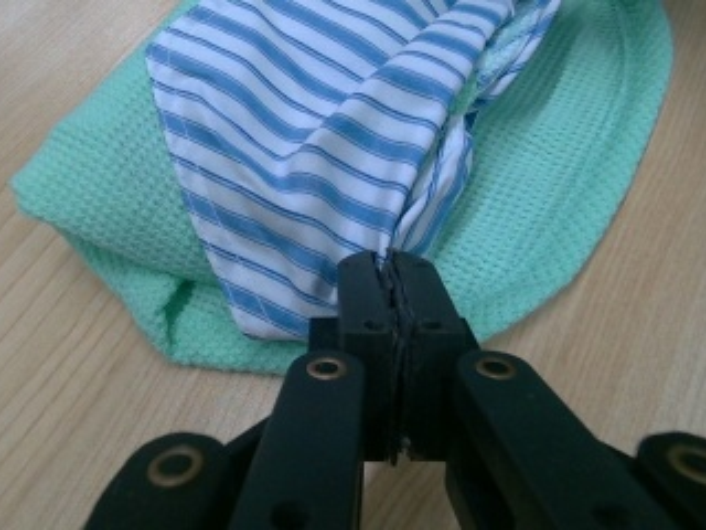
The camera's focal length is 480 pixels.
Query: For this photo, is the surface at (226, 151) or the surface at (453, 464) closer to the camera? Use a full sentence.
Result: When the surface at (226, 151) and the surface at (453, 464) are compared by distance to the camera, the closer is the surface at (453, 464).
Query: Has the surface at (307, 228) got more than 80 millimeters of space between it and the camera? Write 1 for yes and 0 for no.
Result: 1
Query: depth of the blue-and-white striped cloth located at (327, 122)
Use a full sentence.
Result: Seen from the camera, the blue-and-white striped cloth located at (327, 122) lies at a depth of 105 millimeters.
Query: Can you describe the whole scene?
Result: A black robotic gripper reaches in from the bottom of the view and its closed jaws meet a striped piece of fabric. The fabric lies on top of a folded green textured cloth. Everything rests on a light wood-grain surface.
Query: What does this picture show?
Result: It shows a black gripper at a striped cloth lying over a green cloth on a wood-grain surface.
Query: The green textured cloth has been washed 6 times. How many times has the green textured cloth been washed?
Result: 6 times
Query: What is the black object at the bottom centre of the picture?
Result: It is a robotic gripper with its jaws closed together.
